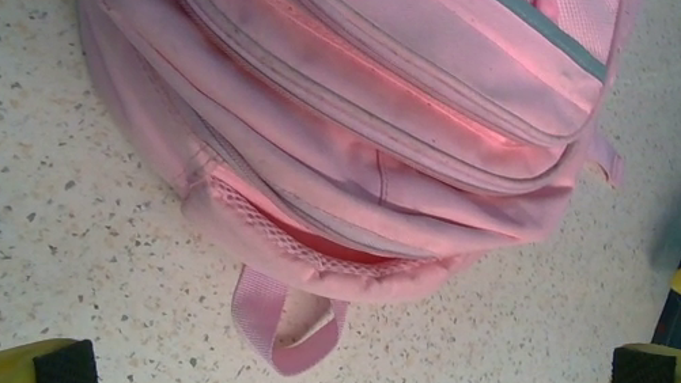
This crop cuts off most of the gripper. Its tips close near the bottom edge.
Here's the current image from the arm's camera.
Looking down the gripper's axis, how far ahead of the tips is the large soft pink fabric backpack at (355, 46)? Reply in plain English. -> The remaining forward travel before the fingers are even with the large soft pink fabric backpack at (355, 46) is 13.5 centimeters.
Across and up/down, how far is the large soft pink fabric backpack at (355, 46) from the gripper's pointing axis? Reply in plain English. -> In the gripper's own frame, pointing the fingers straight at the large soft pink fabric backpack at (355, 46) calls for a shift of 0.2 centimeters to the right and 2.4 centimeters up.
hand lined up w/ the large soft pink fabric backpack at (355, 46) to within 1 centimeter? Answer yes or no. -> No
